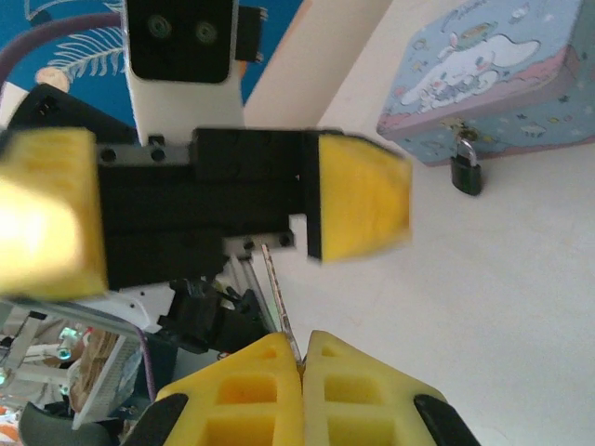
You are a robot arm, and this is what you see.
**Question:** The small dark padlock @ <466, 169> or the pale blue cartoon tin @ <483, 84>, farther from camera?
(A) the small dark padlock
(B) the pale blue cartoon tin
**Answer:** A

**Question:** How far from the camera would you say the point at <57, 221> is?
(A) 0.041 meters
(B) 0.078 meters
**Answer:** B

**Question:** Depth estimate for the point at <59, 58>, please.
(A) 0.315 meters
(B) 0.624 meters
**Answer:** B

